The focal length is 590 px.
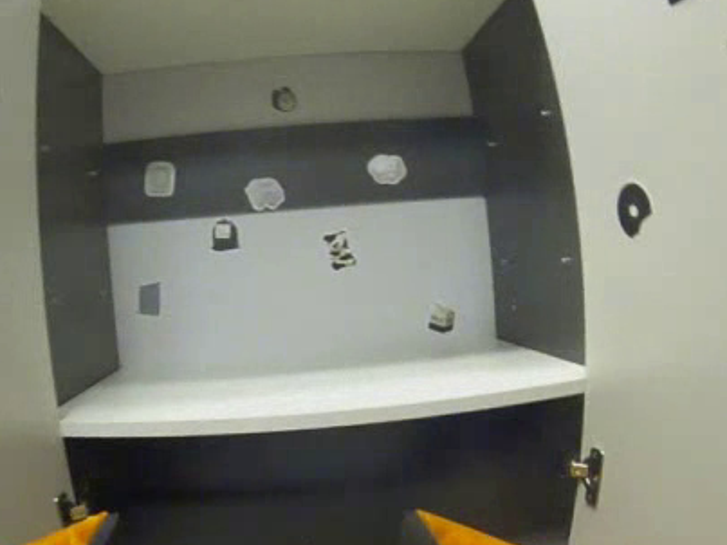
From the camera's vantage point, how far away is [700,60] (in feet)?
0.934

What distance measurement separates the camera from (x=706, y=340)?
0.320 meters

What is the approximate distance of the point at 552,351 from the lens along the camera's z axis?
573 millimetres

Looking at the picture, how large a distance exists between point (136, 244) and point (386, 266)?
31.3 centimetres

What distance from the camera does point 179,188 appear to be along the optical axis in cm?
67.5

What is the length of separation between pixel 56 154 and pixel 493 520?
624 millimetres

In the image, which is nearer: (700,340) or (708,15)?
(708,15)

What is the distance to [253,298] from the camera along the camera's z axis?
27.17 inches

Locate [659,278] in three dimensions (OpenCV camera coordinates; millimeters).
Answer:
(210, 5, 369)

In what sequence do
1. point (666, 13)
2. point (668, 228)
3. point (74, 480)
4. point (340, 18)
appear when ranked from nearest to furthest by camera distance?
1. point (666, 13)
2. point (668, 228)
3. point (74, 480)
4. point (340, 18)

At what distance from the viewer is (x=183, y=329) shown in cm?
67.6

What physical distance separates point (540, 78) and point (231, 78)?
387 mm

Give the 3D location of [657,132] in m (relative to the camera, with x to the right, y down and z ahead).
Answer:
(0.205, -0.105, 0.349)

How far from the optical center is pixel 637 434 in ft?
1.293

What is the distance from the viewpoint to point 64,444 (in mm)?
408

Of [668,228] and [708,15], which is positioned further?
[668,228]

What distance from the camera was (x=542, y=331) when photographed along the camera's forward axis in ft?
1.981

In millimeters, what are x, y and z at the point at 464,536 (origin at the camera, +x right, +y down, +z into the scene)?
(29, 76, 133)

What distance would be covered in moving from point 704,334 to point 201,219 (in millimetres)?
562

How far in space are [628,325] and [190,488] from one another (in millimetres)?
546

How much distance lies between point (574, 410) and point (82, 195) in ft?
1.842

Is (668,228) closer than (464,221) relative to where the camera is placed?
Yes

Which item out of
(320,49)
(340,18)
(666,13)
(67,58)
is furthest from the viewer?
(320,49)
